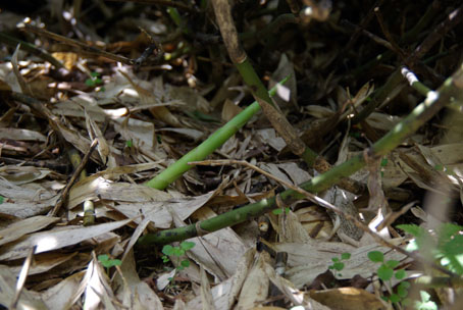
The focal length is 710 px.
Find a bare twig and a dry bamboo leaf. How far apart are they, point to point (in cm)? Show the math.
Bare twig: pixel (73, 178), depth ≈ 89.1 cm
Dry bamboo leaf: pixel (322, 259), depth ≈ 81.5 cm
Gap across the image ≈ 31.7 cm
Depth gap = 89.1 - 81.5 = 7.6 cm
Straight-line distance = sqrt(gap across the image^2 + depth gap^2) = sqrt(31.7^2 + 7.6^2) = 32.6 cm
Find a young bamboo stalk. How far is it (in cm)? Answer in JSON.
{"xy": [206, 146], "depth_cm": 91.0}
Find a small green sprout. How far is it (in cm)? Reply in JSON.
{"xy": [389, 275], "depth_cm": 72.5}
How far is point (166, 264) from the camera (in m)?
0.827
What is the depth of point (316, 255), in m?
0.822
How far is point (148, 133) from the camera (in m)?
1.049
